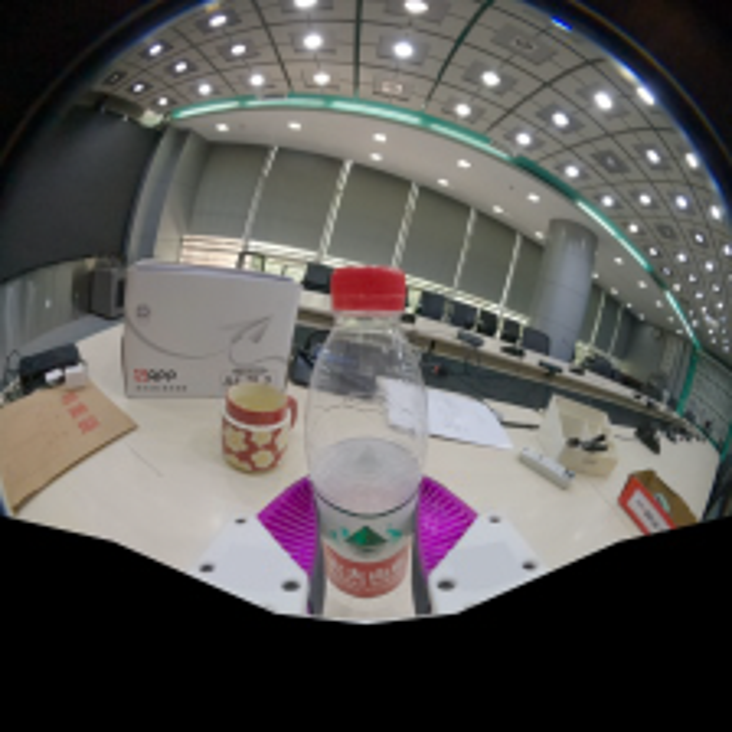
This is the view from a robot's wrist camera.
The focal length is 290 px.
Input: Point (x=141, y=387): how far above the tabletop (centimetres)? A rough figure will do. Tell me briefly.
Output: Its height is 2 centimetres.
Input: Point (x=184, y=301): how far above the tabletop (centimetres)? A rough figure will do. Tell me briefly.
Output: Its height is 17 centimetres.
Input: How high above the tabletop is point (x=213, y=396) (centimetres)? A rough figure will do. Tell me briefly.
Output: Its height is 0 centimetres.
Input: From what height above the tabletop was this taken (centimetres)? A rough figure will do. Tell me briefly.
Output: The camera is at 26 centimetres.
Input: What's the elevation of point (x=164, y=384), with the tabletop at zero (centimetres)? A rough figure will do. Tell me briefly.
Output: It's 3 centimetres up.
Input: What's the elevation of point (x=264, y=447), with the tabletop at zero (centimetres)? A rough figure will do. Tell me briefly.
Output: Its height is 4 centimetres.
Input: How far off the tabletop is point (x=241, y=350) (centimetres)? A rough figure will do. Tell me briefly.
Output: Its height is 9 centimetres.
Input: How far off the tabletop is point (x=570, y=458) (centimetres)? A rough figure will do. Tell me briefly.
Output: It's 3 centimetres up.
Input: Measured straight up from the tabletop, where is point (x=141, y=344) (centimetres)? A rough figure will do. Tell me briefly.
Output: Its height is 10 centimetres.
